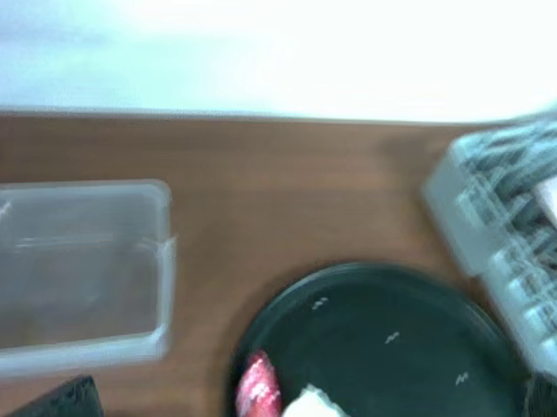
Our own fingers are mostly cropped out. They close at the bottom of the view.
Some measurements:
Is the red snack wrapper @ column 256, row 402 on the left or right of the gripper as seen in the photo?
left
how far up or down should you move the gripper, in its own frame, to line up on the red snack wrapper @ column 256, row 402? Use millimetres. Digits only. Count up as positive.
-276
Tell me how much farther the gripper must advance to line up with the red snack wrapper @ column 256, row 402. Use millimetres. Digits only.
262
